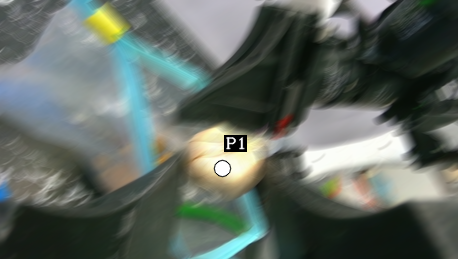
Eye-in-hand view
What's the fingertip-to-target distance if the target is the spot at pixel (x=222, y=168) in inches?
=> 0.7 inches
